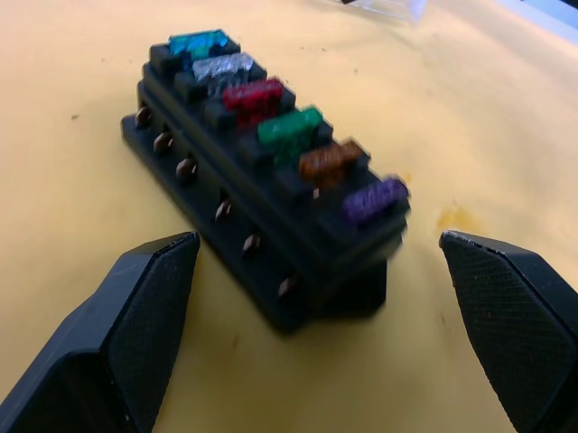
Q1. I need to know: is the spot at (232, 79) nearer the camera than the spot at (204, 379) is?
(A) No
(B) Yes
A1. A

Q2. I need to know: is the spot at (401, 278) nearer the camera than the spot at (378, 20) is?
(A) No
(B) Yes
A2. B

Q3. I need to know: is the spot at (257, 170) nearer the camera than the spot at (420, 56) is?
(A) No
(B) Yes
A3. B

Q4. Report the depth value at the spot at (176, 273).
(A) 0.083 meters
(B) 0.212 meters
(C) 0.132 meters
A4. A

